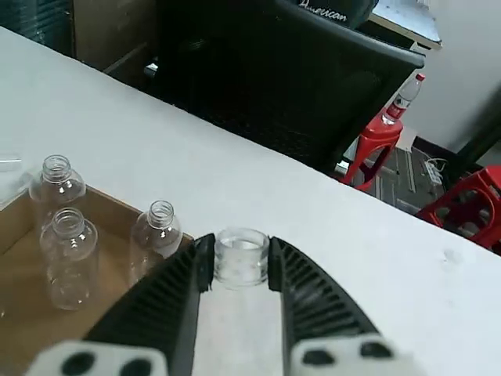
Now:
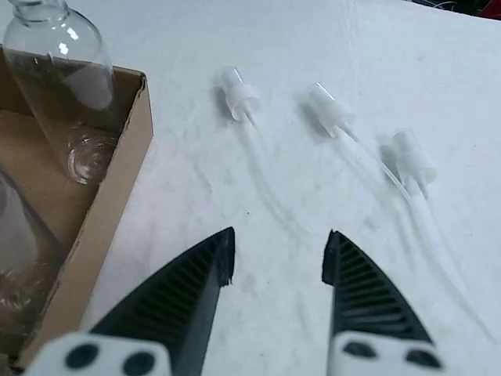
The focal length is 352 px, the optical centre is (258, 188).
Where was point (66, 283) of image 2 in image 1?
hidden
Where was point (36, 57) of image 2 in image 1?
[148, 236]
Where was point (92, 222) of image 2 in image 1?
hidden
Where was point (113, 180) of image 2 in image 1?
hidden
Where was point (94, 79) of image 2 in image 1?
[170, 246]
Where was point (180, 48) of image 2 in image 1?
[217, 195]
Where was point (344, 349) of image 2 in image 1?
on the gripper
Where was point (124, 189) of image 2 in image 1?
hidden
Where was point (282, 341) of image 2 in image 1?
out of view
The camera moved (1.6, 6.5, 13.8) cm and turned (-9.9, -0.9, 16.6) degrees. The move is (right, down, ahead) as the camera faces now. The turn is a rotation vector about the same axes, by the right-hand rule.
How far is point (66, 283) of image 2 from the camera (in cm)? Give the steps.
Same point in image 1: hidden, so can't triangulate
Estimated depth ≈ 15.2 cm
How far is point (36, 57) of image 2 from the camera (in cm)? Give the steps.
Same point in image 1: (148, 236)
Lens distortion: small
Corrected for the turn = (148, 236) rotated by (9.9, 0.9, -16.6) degrees = (165, 204)
Shift in y = 204 - 57 = 147 px
Pixels from centre = 204 - 188 = 16 px
Depth = (focal length * move down - pixels from centre * move ahead) / shift = (352 * 6.5 - 16 * 13.8) / 147 = (2288 - 220.8) / 147 = 2067.2 / 147 = 14.1 cm
